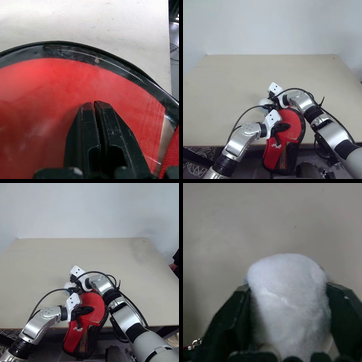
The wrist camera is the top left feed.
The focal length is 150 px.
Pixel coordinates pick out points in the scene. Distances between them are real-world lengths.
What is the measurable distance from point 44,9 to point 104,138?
0.232 meters

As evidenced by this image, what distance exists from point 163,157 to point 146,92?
0.172 ft

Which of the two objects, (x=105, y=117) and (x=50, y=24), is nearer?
(x=105, y=117)

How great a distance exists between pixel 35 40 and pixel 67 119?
0.386 feet

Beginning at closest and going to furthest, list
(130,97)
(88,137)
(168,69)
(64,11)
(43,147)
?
(88,137), (43,147), (130,97), (168,69), (64,11)

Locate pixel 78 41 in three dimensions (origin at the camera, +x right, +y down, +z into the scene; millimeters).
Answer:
(-14, -61, 186)

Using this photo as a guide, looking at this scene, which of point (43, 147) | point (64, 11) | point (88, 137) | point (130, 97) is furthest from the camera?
point (64, 11)

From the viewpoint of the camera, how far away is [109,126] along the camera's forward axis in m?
0.070

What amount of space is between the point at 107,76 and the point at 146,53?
3.39 inches

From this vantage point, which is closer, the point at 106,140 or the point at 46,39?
the point at 106,140

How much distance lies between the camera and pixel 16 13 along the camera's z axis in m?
0.206

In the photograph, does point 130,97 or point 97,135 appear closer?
point 97,135

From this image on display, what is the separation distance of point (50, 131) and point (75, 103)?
0.091 ft

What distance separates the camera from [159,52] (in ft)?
0.644

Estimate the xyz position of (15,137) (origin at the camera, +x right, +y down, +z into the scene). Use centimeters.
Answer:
(-4.8, 3.1, 9.2)

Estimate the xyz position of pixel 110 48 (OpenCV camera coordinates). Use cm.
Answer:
(2.6, -5.0, 18.6)

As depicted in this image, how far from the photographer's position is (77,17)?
227 mm

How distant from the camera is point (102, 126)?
0.234 ft

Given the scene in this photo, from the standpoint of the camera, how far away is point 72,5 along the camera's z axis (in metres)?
0.252

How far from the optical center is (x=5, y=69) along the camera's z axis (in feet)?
0.386

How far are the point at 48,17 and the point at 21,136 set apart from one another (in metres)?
0.185

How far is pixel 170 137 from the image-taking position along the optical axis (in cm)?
11.1

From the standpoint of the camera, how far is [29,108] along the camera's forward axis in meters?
0.103
